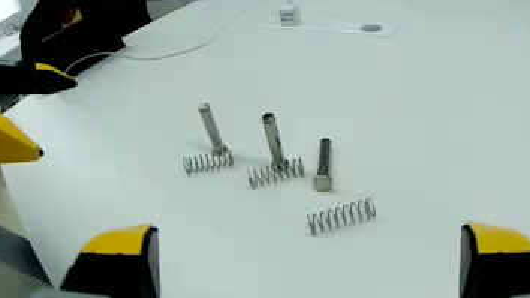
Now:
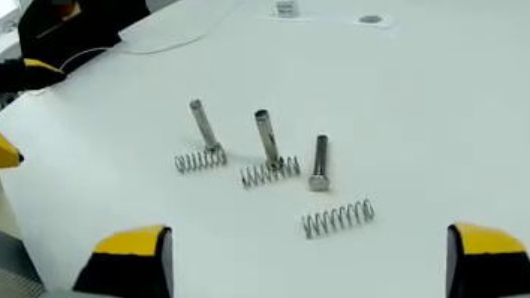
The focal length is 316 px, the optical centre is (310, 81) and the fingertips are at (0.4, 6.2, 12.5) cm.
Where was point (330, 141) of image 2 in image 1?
[334, 145]
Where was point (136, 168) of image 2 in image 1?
[143, 169]
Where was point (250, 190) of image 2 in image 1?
[256, 190]
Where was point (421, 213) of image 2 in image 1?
[422, 211]
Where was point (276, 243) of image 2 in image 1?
[278, 242]
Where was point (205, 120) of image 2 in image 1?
[213, 123]
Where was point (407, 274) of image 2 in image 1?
[410, 269]
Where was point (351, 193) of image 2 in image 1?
[353, 193]
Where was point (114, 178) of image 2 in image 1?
[116, 180]
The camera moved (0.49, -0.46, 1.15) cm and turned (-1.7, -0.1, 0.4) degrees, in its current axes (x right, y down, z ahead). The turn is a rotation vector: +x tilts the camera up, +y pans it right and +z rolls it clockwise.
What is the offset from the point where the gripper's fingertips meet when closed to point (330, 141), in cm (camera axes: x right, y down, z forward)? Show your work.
Match in image 1: (334, 145)
Lens distortion: small
With the camera's turn undone = (334, 145) rotated by (1.7, 0.1, -0.4) degrees = (335, 135)
Disparity in y = 135 − 141 = -6 px, too small to triangulate
Estimated depth ≈ 29.8 cm
Right of the camera = (x − centre x) × depth ÷ focal length = (330 − 310) × 29.8 ÷ 316 = 1.9 cm
Down from the camera = (y − centre y) × depth ÷ focal length = (141 − 81) × 29.8 ÷ 316 = 5.7 cm
From the fingertips = (right, down, depth) − fingertips = (1.9, 5.7, 29.8) − (0.4, 6.2, 12.5) = (1.5, -0.5, 17.3) cm
Is that point where the fingertips would close? no
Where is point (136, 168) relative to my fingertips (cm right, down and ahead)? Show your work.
Match in image 1: (143, 169)
Lens distortion: too large to triangulate
Estimated depth ≈ 29.2 cm
Right of the camera ≈ -18.6 cm
Down from the camera ≈ 9.3 cm
From the fingertips = (right, down, depth) − fingertips = (-18.6, 9.3, 29.2) − (0.4, 6.2, 12.5) = (-19.0, 3.1, 16.7) cm
Is that point where the fingertips would close? no
